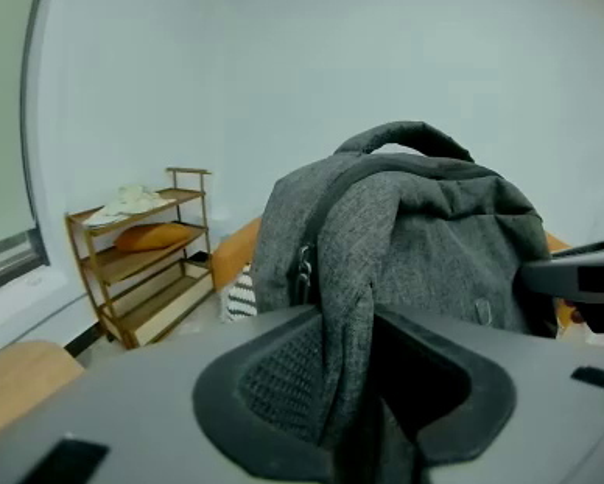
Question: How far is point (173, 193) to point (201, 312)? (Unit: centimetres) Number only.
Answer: 79.6

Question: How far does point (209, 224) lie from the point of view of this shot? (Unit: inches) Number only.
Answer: 81.9

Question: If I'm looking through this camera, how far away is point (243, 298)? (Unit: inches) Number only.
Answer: 48.1

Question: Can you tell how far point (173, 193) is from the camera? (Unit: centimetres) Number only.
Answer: 150.3

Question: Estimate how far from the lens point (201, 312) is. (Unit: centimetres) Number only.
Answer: 160.2

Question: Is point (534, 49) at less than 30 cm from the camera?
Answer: Nope

